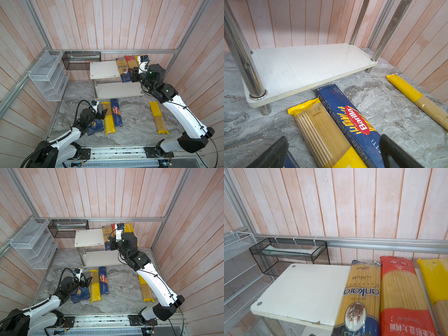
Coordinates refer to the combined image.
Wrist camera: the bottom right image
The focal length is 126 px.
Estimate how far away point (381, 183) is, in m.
0.385
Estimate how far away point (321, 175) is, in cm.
43.5
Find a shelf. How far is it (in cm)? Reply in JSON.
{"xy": [302, 290], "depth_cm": 33.8}
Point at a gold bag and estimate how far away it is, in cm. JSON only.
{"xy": [362, 284], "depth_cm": 28.4}
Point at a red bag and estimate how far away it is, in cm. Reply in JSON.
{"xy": [400, 294], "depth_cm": 24.6}
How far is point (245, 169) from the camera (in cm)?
52.3
